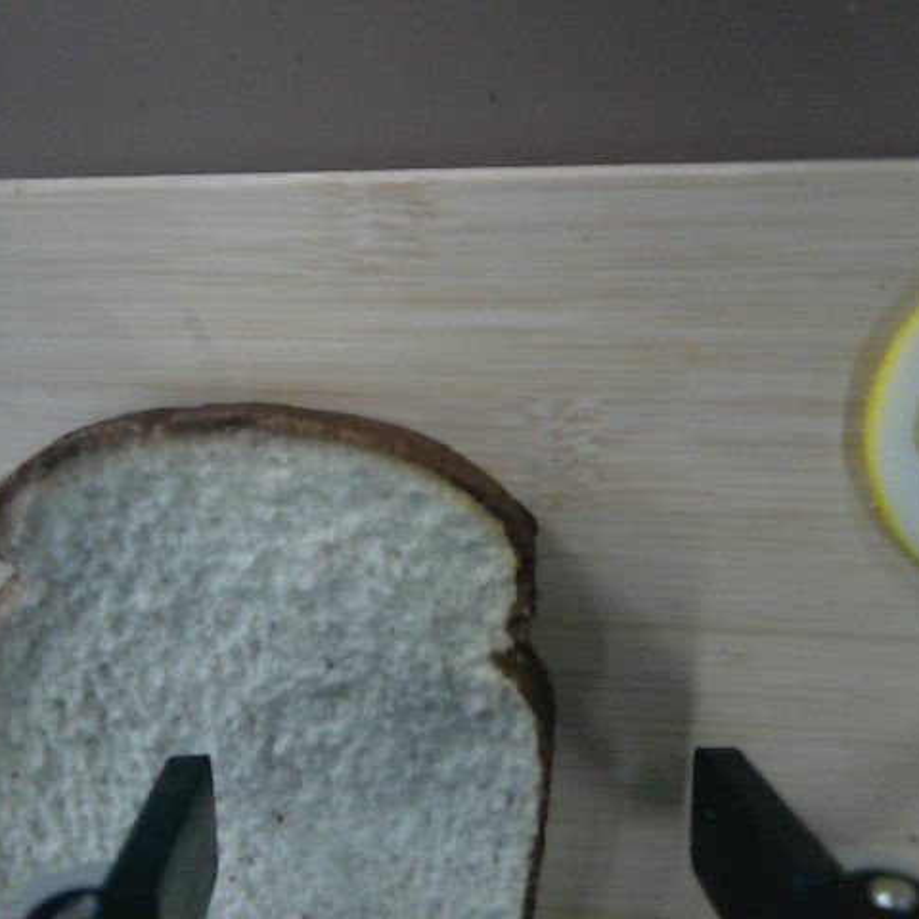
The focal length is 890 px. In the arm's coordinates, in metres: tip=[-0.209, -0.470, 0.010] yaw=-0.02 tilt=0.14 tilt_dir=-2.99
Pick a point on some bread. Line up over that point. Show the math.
Bread: pixel (284, 592)
Spot straight below the gripper: (448, 780)
Gap right in the picture ~ -0.025 m
Gap up in the picture ~ 0.039 m
Picture right, in the arm's axes = (cos(yaw), sin(yaw)) = (cos(-0.02), sin(-0.02)) = (1.000, -0.020)
Picture up, in the arm's axes = (-sin(yaw), cos(yaw)) = (0.020, 1.000)
Move = gap right * picture right + gap up * picture up = -0.025 * (1.000, -0.020) + 0.039 * (0.020, 1.000) = (-0.024, 0.040) m
Target = tip + move = (-0.209, -0.470) + (-0.024, 0.040) = (-0.233, -0.430) m
Distance to move = sqrt((-0.024)**2 + 0.040**2) = 0.047 m
Lined up before the move (within 0.02 m)? 0.047 >= 0.02, so no
